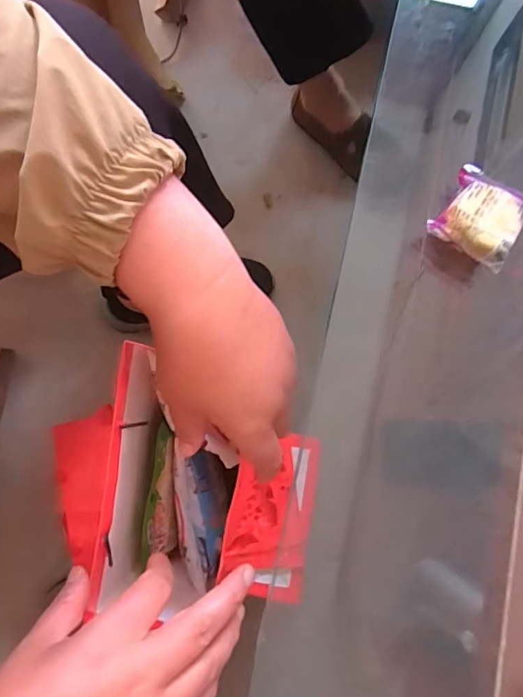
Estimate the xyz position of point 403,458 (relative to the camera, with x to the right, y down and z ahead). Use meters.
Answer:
(0.187, 0.141, 0.653)

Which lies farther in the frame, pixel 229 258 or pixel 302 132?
pixel 302 132

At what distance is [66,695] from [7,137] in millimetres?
277

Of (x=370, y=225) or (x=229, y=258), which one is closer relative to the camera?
(x=229, y=258)

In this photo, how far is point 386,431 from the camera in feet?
2.240

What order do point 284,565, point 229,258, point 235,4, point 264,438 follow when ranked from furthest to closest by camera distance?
1. point 235,4
2. point 284,565
3. point 264,438
4. point 229,258

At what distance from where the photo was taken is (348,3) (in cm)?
60.3

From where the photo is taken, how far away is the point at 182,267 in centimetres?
23.7

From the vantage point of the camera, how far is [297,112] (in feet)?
2.693

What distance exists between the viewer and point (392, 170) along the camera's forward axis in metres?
0.796

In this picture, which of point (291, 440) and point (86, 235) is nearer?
point (86, 235)

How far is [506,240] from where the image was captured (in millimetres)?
289

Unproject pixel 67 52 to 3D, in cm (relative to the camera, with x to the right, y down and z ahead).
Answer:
(-9.4, -14.4, 22.0)

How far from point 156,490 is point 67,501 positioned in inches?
7.92

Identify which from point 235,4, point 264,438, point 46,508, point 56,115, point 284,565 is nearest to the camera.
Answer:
point 56,115

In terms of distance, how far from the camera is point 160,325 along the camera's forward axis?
25.0 cm

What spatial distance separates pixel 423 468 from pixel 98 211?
0.544 metres

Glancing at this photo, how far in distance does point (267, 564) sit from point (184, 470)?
0.793ft

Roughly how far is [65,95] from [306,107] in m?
0.659

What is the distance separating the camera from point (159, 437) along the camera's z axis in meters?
0.422

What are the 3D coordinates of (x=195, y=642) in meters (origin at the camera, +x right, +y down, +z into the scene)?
(-0.038, 0.166, 0.289)

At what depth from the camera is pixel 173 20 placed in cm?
83.7

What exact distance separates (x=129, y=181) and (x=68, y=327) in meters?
0.603
